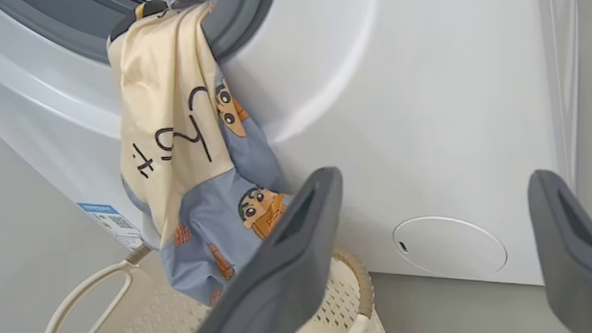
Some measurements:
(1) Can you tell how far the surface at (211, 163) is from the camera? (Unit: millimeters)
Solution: 387mm from the camera.
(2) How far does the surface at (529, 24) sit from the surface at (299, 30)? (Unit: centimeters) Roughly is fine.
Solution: Roughly 15cm.
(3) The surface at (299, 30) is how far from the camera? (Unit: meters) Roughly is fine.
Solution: About 0.31m.
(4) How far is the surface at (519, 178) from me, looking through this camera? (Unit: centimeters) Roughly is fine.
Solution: About 31cm from the camera.
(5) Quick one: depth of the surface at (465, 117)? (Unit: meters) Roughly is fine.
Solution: About 0.29m.
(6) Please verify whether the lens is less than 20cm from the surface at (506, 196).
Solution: Nope
